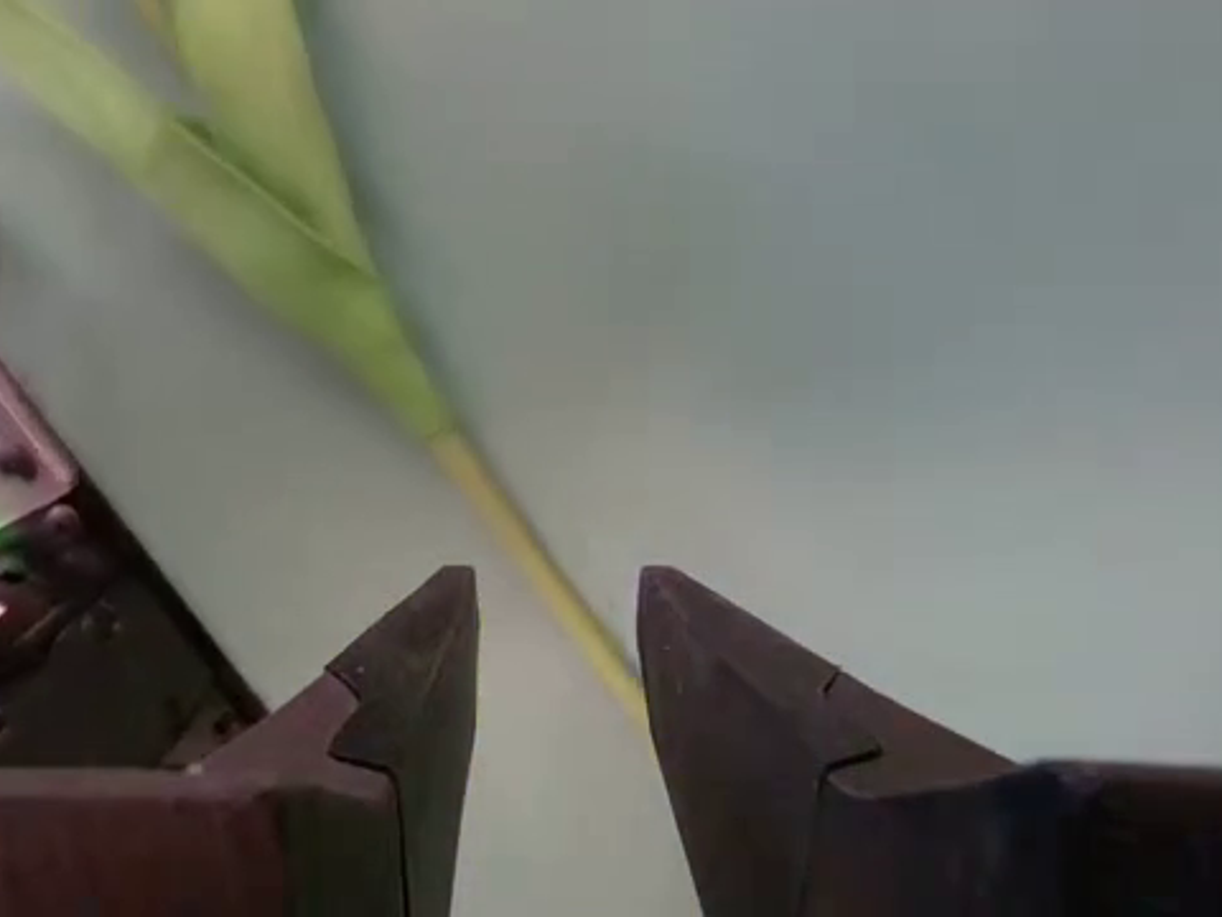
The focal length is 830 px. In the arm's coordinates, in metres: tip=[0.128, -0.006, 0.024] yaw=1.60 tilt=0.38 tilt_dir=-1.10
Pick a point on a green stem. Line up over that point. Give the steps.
Green stem: at (360, 332)
Where the gripper would land: (621, 486)
Offset right in the image ≈ -0.043 m
Offset up in the image ≈ 0.024 m
Image right, in the arm's axes = (cos(yaw), sin(yaw)) = (cos(1.60), sin(1.60)) = (-0.029, 1.000)
Image up, in the arm's axes = (-sin(yaw), cos(yaw)) = (-1.000, -0.029)
Move = offset right · image right + offset up · image up = -0.043 · (-0.029, 1.000) + 0.024 · (-1.000, -0.029) = (-0.023, -0.044) m
Goal = tip + move = (0.128, -0.006) + (-0.023, -0.044) = (0.105, -0.050) m
Distance to move = √((-0.023)² + (-0.044)²) = 0.050 m
Lined up before moving (within 0.02 m)? 0.050 ≥ 0.02, so no
